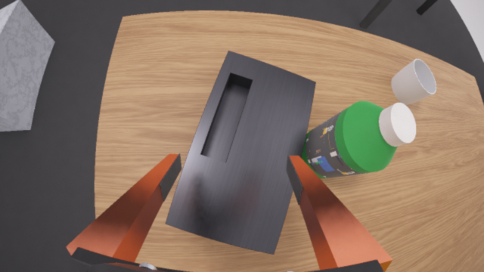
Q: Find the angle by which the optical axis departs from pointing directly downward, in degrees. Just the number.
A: 16
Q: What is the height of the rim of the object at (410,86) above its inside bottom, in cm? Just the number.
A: 5
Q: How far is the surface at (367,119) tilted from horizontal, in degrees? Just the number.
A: 54
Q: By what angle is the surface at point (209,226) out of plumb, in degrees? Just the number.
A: 90
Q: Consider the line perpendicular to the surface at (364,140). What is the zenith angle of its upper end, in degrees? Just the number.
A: 54
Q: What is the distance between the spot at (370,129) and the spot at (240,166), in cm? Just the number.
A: 12
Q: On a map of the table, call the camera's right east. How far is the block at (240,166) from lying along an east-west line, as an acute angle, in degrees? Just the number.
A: 73
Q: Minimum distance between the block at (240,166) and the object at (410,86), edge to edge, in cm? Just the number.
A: 17
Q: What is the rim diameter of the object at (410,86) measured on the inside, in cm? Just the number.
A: 6
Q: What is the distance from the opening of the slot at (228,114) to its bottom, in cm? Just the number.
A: 2
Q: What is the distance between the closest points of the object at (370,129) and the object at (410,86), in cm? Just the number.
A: 15
